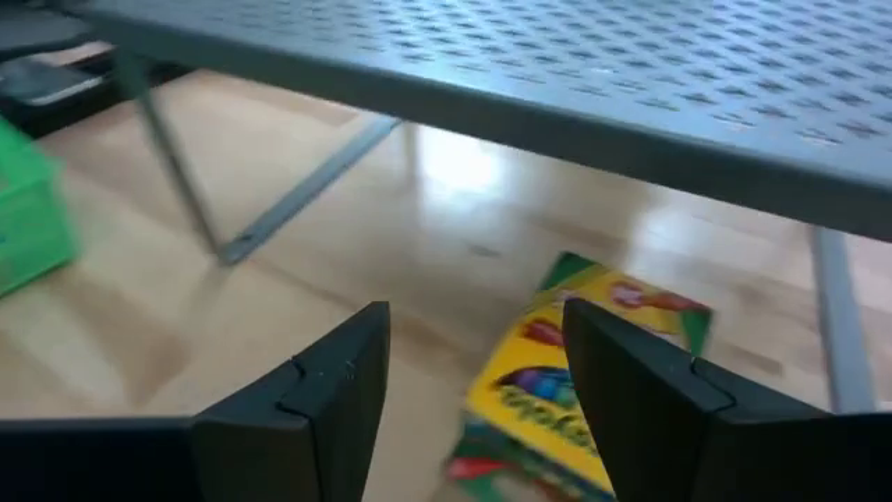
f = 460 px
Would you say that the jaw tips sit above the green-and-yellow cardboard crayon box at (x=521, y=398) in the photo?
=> Yes.
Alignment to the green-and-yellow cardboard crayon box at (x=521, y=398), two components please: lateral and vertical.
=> I'd say 0.7 inches right and 2.2 inches down.
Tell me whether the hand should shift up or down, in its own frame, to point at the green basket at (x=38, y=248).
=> Go down.
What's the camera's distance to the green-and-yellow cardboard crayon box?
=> That's 6.7 inches.
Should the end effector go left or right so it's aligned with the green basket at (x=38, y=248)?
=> That's left.
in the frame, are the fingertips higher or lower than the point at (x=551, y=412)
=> The fingertips are higher in the frame.
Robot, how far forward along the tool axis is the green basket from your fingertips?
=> Something like 5.1 inches.
